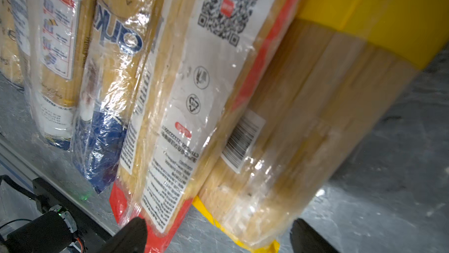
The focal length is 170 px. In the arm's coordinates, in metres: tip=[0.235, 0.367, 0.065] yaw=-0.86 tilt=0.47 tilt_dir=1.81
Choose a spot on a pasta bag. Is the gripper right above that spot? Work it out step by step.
Pasta bag: at (226, 21)
Where the gripper would land: (231, 199)
Gap right in the image: about 0.002 m
Gap up in the image: about 0.097 m
Image right, in the arm's axes = (cos(yaw), sin(yaw)) = (cos(-0.86), sin(-0.86)) = (0.652, -0.758)
Image up, in the arm's axes = (-sin(yaw), cos(yaw)) = (0.758, 0.652)
Move = gap right * image right + gap up * image up = 0.002 * (0.652, -0.758) + 0.097 * (0.758, 0.652) = (0.075, 0.062) m
Goal = tip + move = (0.235, 0.367) + (0.075, 0.062) = (0.310, 0.429) m
Length of the move = sqrt(0.075^2 + 0.062^2) = 0.097 m
Lined up (within 0.02 m)? 0.097 >= 0.02, so no
